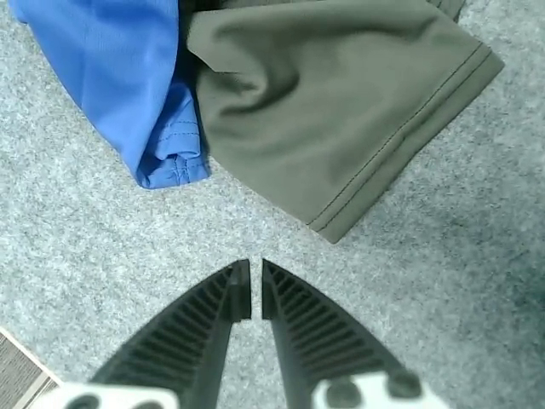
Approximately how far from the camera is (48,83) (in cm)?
24.6

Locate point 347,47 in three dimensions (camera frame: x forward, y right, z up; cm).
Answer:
(21.4, 4.2, 8.8)

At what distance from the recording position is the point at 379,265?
233 millimetres

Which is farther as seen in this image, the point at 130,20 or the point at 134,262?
the point at 134,262

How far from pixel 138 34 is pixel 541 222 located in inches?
9.67

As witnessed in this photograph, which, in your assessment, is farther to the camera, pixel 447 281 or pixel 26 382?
pixel 26 382

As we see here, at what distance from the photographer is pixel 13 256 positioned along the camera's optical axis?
0.25 m

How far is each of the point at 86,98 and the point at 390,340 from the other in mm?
229

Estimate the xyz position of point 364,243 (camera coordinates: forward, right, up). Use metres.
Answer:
(0.233, 0.057, -0.023)

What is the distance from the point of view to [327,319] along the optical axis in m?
0.10

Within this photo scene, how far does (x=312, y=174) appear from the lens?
222 mm

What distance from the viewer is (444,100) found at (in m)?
0.22

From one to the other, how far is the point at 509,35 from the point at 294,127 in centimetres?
13.4

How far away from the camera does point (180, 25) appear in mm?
196

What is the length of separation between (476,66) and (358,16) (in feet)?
0.24

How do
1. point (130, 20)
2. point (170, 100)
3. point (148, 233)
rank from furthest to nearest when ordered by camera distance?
1. point (148, 233)
2. point (170, 100)
3. point (130, 20)

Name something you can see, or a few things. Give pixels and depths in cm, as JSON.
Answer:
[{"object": "olive shirt", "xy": [324, 102], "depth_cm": 22.2}]

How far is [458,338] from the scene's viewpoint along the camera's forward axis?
0.23 m
